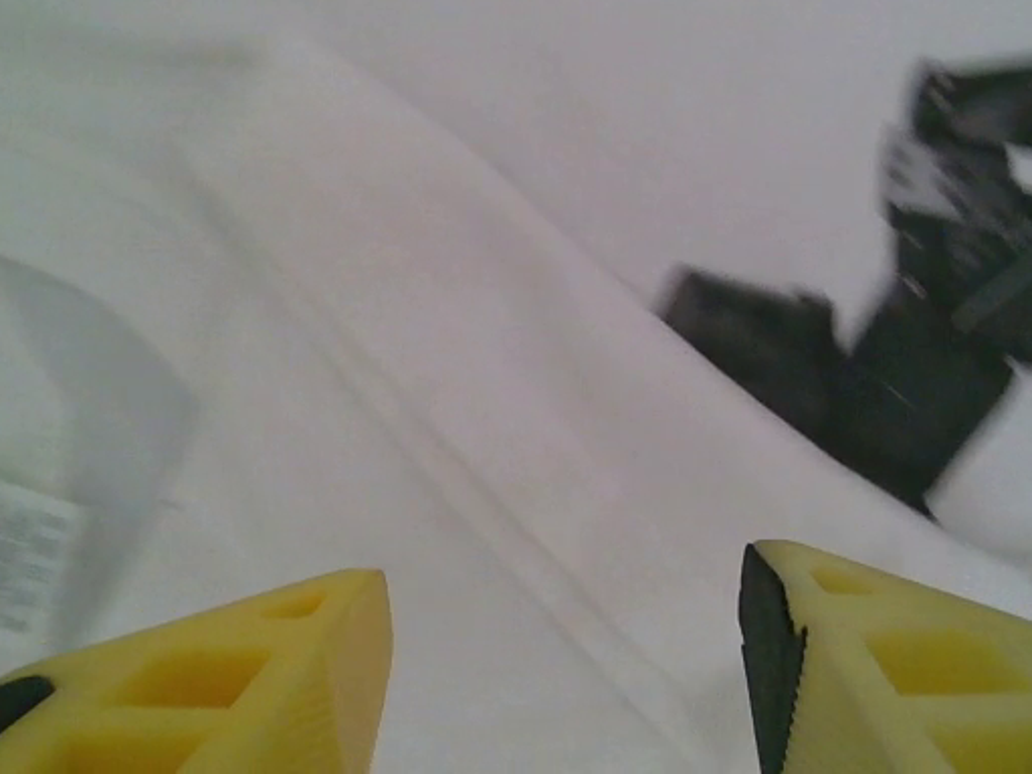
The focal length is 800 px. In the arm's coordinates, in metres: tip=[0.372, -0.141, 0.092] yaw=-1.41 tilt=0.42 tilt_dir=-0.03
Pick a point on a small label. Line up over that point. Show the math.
Small label: pixel (9, 552)
Where the gripper would land: (536, 437)
Gap right in the image ≈ -0.114 m
Gap up in the image ≈ -0.023 m
Image right, in the arm's axes = (cos(yaw), sin(yaw)) = (cos(-1.41), sin(-1.41)) = (0.160, -0.987)
Image up, in the arm's axes = (-sin(yaw), cos(yaw)) = (0.987, 0.160)
Move = gap right × image right + gap up × image up = -0.114 × (0.160, -0.987) + (-0.023) × (0.987, 0.160) = (-0.041, 0.109) m
Target = tip + move = (0.372, -0.141) + (-0.041, 0.109) = (0.331, -0.032) m
Distance to move = √((-0.041)² + 0.109²) = 0.116 m
Lined up already (within 0.02 m)? 0.116 ≥ 0.02, so no
